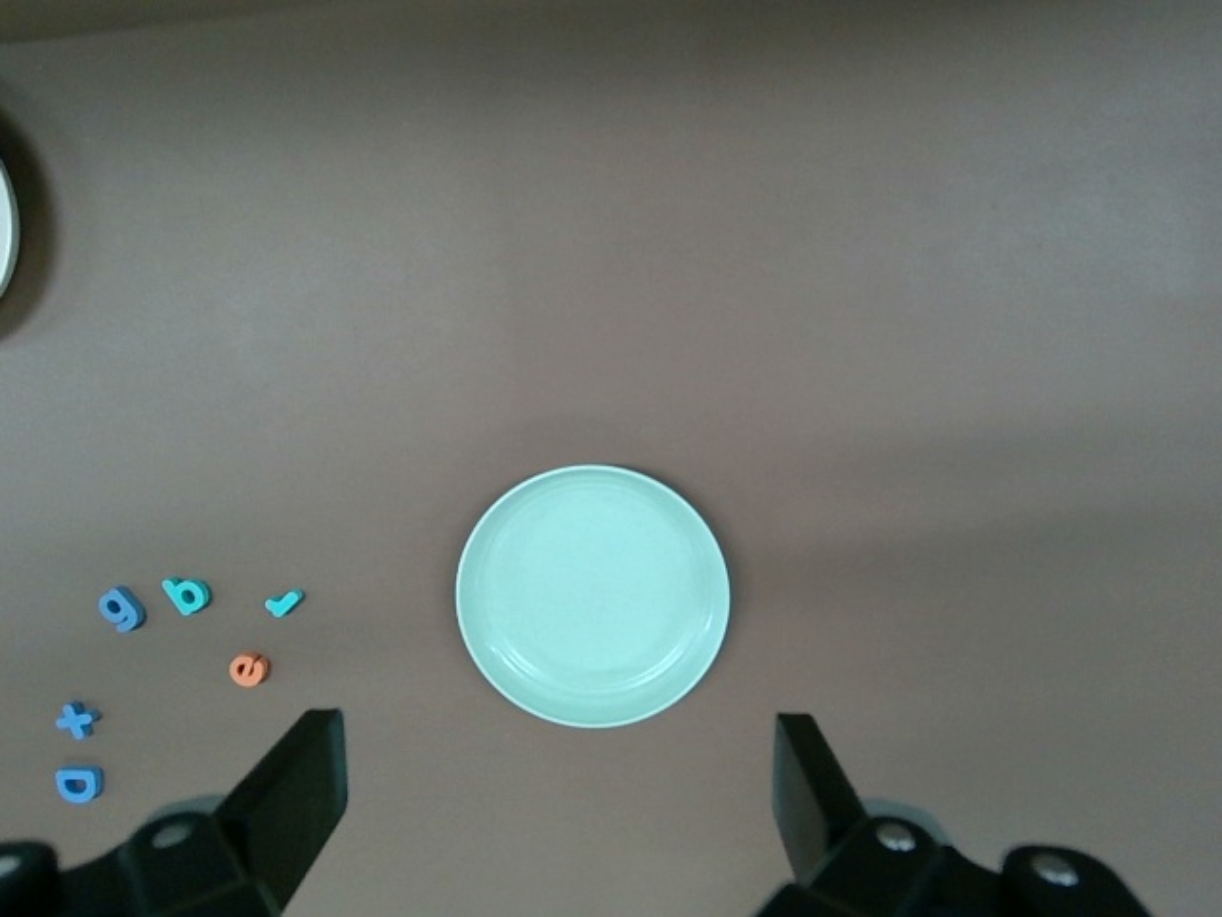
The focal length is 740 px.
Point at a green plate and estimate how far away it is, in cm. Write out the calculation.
Position in the image: (592, 597)
Edges: (497, 501), (689, 693)
Size in the image = √((689 - 497)² + (693 - 501)²) = 272 px
Real size ≈ 19.9 cm
Depth = focal length · real size / size in the image = 740 · 19.9 / 272 = 54.1 cm
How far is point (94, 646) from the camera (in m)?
0.580
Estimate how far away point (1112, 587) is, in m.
0.543
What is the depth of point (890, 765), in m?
0.572
